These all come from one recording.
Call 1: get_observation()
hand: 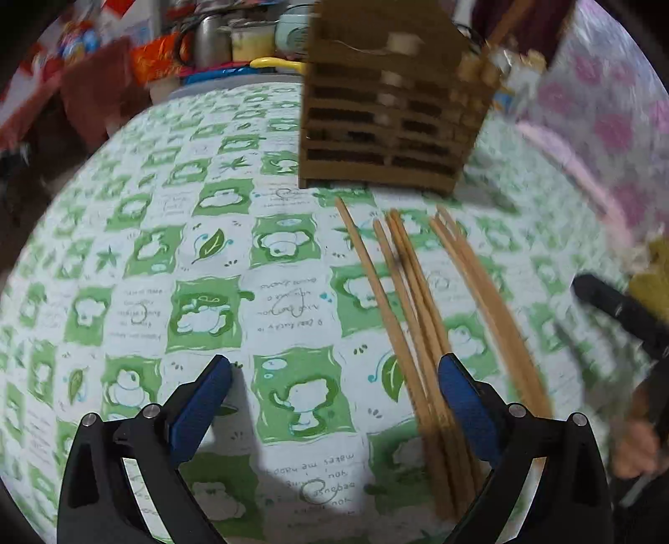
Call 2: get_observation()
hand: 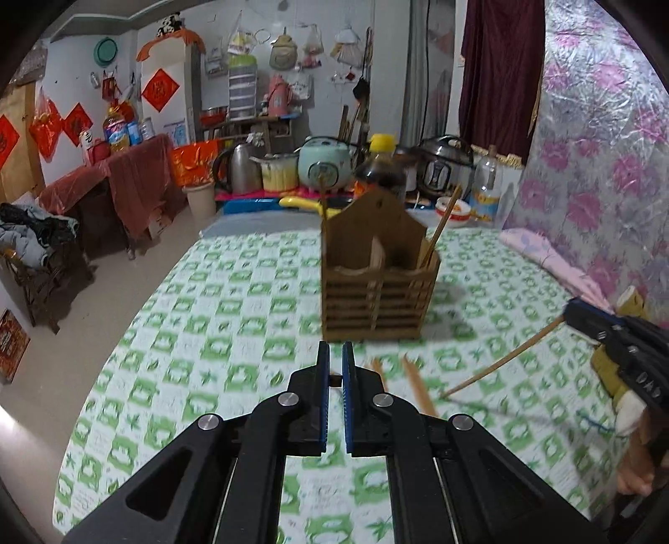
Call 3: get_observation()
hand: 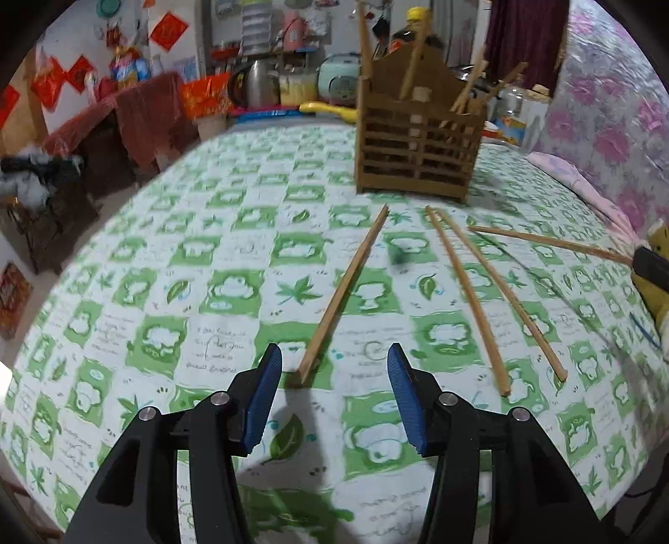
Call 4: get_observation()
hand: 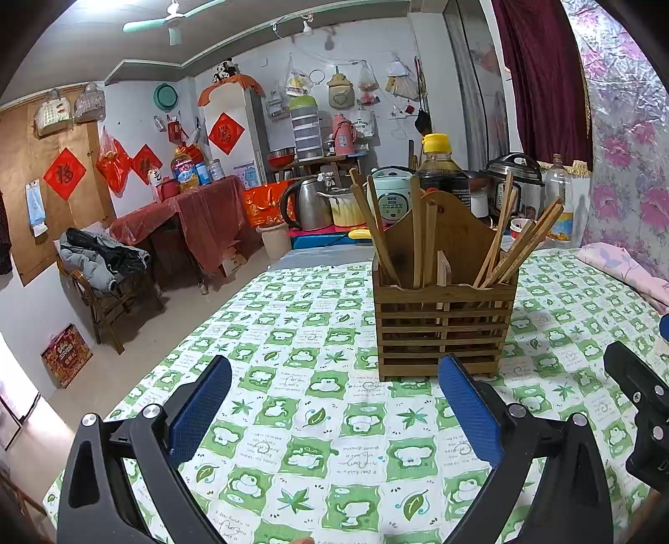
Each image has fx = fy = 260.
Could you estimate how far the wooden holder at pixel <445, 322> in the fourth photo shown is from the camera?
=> ~23.6 centimeters.
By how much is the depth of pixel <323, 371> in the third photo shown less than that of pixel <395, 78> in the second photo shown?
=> 153.4 centimeters.
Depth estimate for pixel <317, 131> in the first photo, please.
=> ~15.8 centimeters.
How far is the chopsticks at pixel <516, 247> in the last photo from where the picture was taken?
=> ~17.8 centimeters.
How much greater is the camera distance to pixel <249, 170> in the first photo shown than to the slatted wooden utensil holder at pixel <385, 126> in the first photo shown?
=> ~4.1 centimeters.
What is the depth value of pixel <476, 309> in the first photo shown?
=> ~15.0 centimeters.
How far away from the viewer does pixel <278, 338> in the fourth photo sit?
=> ~38.5 centimeters.
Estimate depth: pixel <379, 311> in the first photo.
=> ~14.0 centimeters.
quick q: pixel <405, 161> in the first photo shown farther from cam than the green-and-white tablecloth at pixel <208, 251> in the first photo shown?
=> Yes.
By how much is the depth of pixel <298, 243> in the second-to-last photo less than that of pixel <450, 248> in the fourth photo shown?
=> 5.2 centimeters.
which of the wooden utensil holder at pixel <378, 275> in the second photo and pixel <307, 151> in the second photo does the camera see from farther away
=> Pixel <307, 151> in the second photo.
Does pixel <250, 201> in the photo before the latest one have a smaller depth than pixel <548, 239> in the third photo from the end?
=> Yes.
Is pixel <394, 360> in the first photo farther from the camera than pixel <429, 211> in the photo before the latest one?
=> No.
